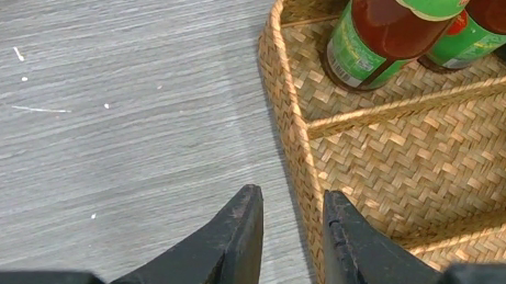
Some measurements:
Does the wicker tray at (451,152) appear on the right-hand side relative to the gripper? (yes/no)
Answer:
yes
